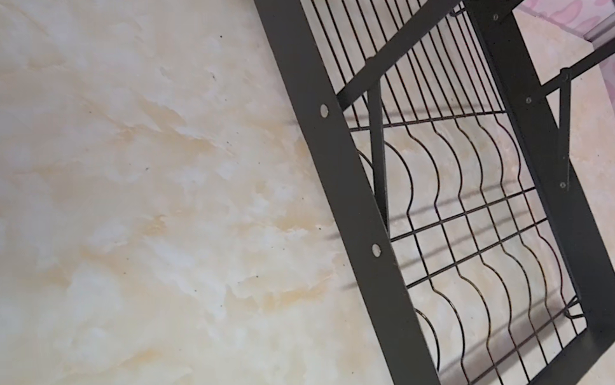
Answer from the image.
the depth at the spot at pixel column 429, row 6 (centimetres)? Answer in JSON. Answer: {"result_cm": 21.7}
Distance of the spot at pixel column 483, row 365 from the lens (centimetres)? Answer in JSON. Answer: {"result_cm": 35.2}
Estimate the distance that separates the spot at pixel column 429, row 6 and the spot at pixel column 475, row 29. [centimetres] Answer in JSON. Answer: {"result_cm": 32.1}
